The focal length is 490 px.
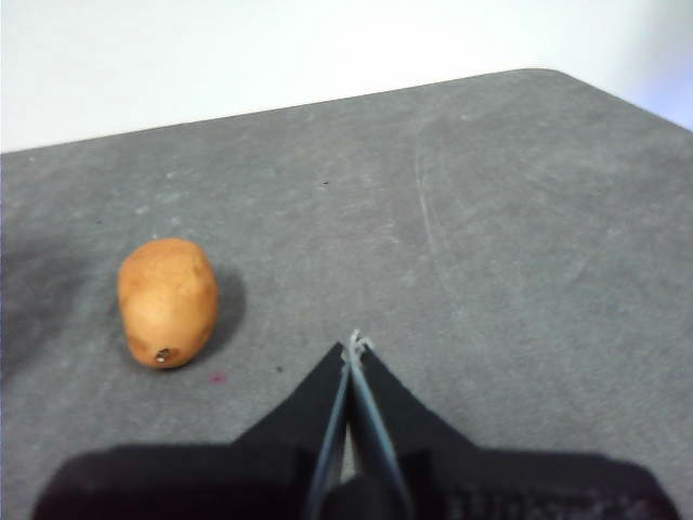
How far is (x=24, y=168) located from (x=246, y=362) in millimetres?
526

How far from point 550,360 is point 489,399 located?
45 mm

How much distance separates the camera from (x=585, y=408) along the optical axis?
0.808ft

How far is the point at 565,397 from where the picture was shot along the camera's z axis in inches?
9.96

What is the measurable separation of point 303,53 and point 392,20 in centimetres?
13.1

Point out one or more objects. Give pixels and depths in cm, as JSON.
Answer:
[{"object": "potato", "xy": [168, 302], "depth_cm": 28.2}]

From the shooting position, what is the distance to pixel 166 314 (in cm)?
27.9

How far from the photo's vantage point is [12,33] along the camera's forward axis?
0.611 meters

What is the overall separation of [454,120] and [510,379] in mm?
410

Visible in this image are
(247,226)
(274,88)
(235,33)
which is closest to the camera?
(247,226)

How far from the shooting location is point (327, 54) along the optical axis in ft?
2.269

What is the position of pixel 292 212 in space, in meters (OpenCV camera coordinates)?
(-0.058, -0.043, 0.455)

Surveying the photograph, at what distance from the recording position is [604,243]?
0.358 m

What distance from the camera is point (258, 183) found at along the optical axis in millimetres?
517

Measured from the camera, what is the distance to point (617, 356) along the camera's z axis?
0.271m

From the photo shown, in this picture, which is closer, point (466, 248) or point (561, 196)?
point (466, 248)

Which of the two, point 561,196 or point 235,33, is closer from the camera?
point 561,196

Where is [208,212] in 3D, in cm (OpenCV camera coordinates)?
(-14.2, -4.4, 47.4)
